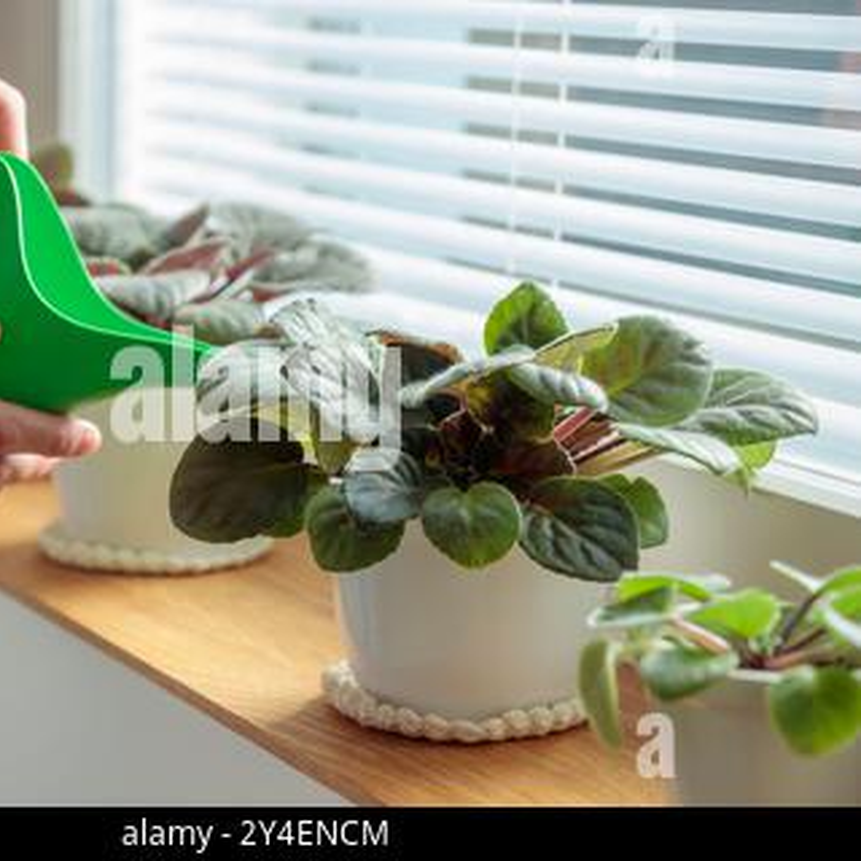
Q1. What's the camera's distance to the crocheted doily at (439,725) in centimetres? Tell me briefly.
A1. Depth: 137 cm.

Q2. What's the 3D distance the spot at pixel (787,90) to the crocheted doily at (439,725) in centimetres? Answer in a sentence.
A2. It comes to 37 cm.

Q3. Estimate depth: the green watering can at (30,297). Report lengths in centimetres. Answer in a sentence.
A3. It's 139 cm away.

Q4. Estimate the camera's range to the white ceramic pot at (464,633). Report lengths in centimetres. Tell me briefly.
A4. 136 cm, roughly.

Q5. Depth to the spot at pixel (90,111), please. Report lengths in centimetres. Answer in a sentence.
A5. That's 199 cm.

Q6. Please report the distance between the lens and the spot at pixel (787,90). Report lengths in centimetres. Tell me briefly.
A6. Close to 142 cm.

